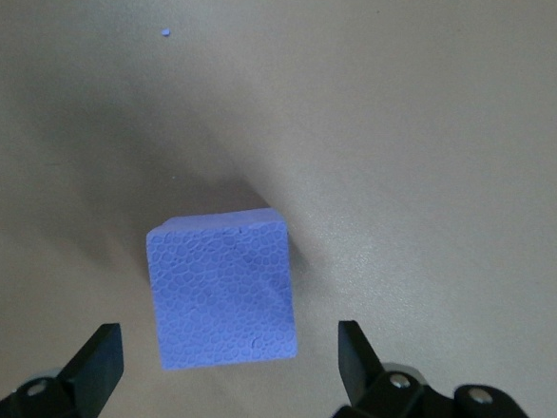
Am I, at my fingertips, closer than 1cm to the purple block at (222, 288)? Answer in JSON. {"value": false}
